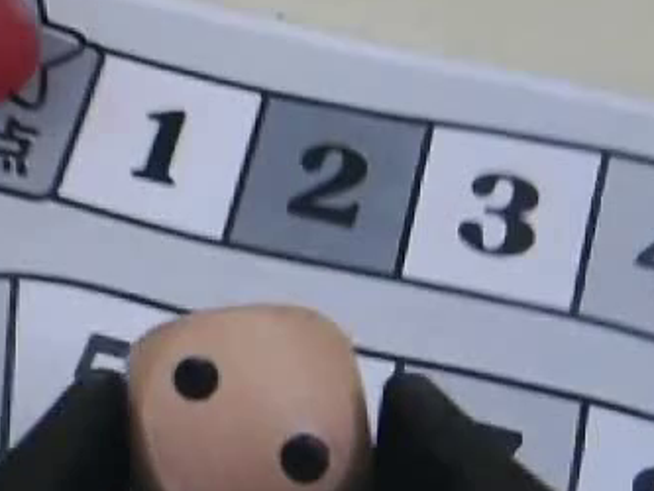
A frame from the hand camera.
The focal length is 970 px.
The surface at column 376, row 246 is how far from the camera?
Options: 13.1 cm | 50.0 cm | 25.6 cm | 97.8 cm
25.6 cm

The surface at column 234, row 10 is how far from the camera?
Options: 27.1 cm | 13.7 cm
27.1 cm

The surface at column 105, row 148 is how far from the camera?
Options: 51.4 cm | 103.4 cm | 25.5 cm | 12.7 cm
25.5 cm

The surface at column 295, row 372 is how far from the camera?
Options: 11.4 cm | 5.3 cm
11.4 cm

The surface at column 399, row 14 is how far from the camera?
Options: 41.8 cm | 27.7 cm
27.7 cm

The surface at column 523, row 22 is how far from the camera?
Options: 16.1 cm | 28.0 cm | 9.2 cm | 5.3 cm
28.0 cm

